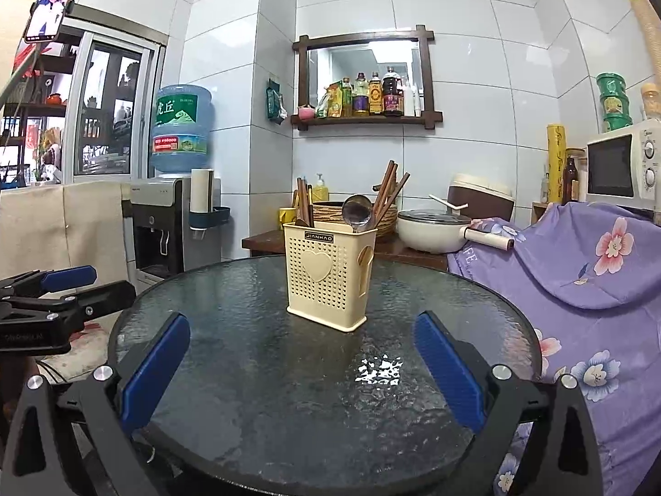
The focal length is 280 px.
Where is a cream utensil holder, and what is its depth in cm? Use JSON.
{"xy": [327, 259], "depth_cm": 41.8}
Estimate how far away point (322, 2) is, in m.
1.286
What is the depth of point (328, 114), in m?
1.317
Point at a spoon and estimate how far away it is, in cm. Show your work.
Pixel: (358, 207)
Opposite edges: (346, 223), (369, 200)
Span in pixels = sqrt((369 - 346)^2 + (223 - 200)^2) = 33 px
True span: about 5.1 cm
Distance = focal length * true span / span in pixels = 280 * 5.1 / 33 = 43.3 cm
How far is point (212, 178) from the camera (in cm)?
103.8
